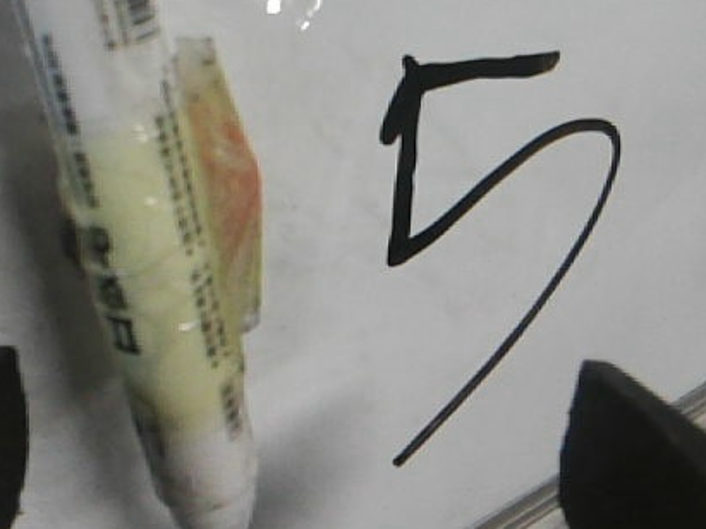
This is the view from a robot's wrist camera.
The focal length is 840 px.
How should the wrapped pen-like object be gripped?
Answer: Close the jaws gently across its narrow width, near the middle of its length.
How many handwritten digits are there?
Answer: Just one
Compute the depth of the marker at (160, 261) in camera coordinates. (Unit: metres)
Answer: Roughly 0.094 m from the viewpoint.
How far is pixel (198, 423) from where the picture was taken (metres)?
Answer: Estimated at 0.107 m.
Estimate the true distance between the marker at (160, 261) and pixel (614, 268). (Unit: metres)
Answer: Close to 0.140 m.
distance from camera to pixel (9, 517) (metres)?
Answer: 0.114 m, roughly.
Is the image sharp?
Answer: No, somewhat blurry and grainy
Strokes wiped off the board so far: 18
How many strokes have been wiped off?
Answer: 18 strokes
